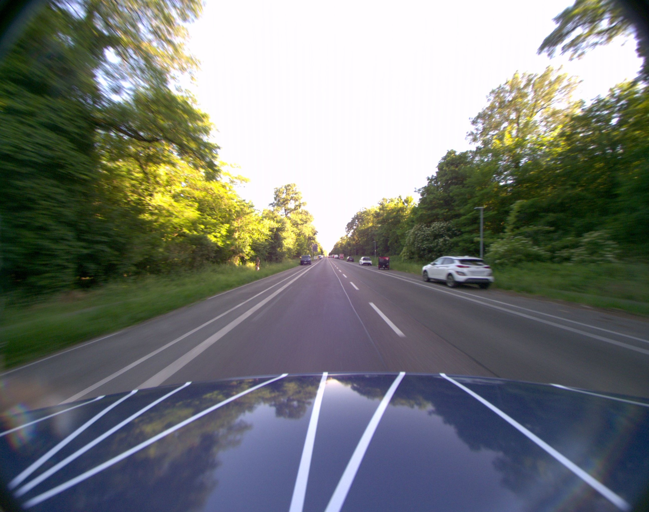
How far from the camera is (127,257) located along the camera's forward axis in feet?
36.7

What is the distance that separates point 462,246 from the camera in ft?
76.4

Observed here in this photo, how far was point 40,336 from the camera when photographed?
453 cm

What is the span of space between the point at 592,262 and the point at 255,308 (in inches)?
724

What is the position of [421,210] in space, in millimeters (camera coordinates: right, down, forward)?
(11700, -5882, 27887)

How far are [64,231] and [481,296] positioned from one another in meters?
17.0

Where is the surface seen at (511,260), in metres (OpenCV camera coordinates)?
(13.15, 0.10, 16.16)

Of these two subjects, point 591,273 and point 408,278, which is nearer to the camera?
point 591,273

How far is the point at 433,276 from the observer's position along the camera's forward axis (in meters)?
12.7

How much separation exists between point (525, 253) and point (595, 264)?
208 inches

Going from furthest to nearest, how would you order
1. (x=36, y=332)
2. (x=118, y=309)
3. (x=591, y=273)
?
(x=591, y=273) → (x=118, y=309) → (x=36, y=332)

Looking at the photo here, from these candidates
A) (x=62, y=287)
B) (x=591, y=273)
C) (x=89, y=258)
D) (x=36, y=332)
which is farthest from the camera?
(x=591, y=273)

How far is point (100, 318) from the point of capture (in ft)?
18.9

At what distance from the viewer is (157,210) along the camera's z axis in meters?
15.1

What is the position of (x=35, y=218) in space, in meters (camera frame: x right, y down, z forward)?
(-10.14, -1.41, 7.96)

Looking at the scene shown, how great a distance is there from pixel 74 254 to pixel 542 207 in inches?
1196

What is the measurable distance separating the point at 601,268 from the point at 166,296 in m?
21.5

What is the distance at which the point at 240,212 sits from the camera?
2859 cm

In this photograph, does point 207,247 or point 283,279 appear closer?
point 283,279

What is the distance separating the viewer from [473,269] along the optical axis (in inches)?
408

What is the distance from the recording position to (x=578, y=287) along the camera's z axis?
1070cm

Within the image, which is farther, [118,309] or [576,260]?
[576,260]

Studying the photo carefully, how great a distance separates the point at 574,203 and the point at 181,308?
27795 millimetres
